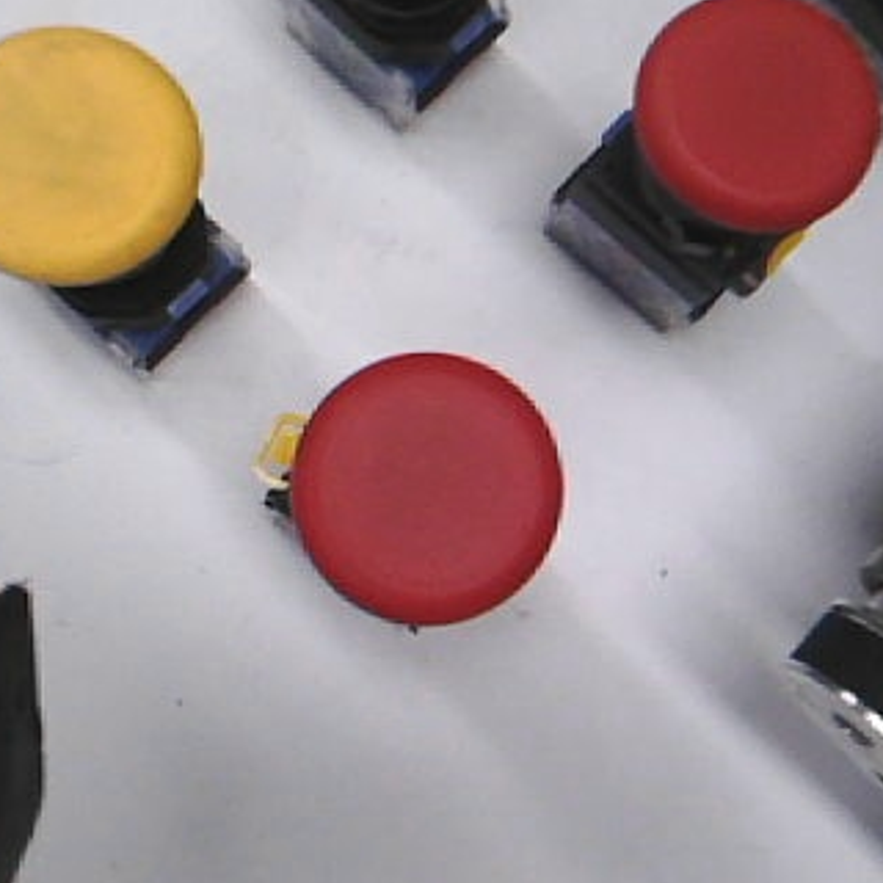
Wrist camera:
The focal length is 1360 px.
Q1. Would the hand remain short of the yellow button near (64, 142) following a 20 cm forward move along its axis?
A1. no

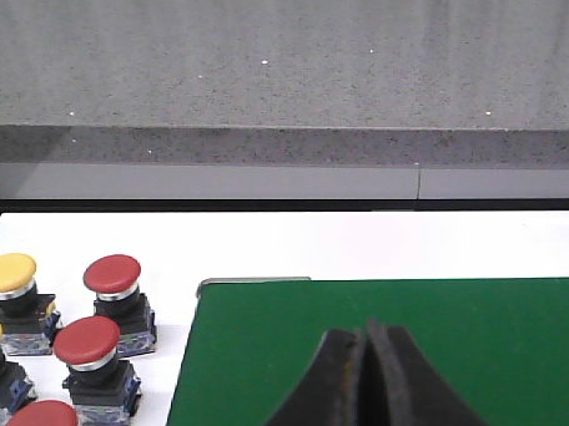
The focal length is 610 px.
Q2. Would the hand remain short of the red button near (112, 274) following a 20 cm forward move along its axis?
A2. yes

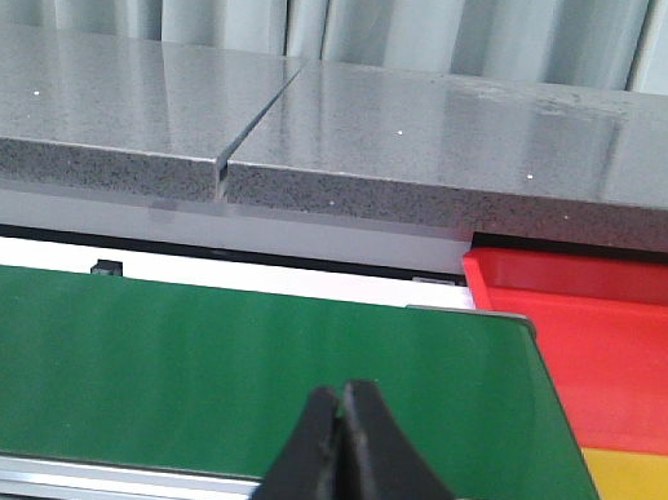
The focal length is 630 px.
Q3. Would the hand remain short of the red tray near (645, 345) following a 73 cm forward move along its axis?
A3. no

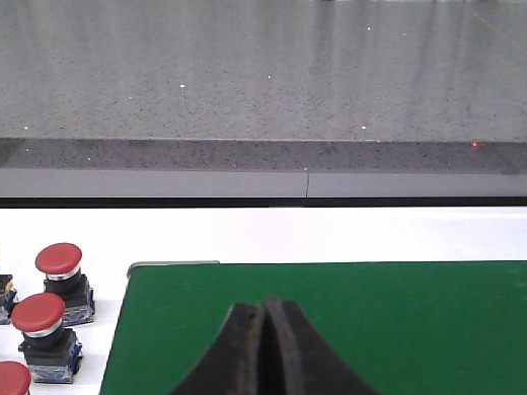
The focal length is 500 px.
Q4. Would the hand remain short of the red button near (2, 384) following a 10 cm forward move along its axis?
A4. yes

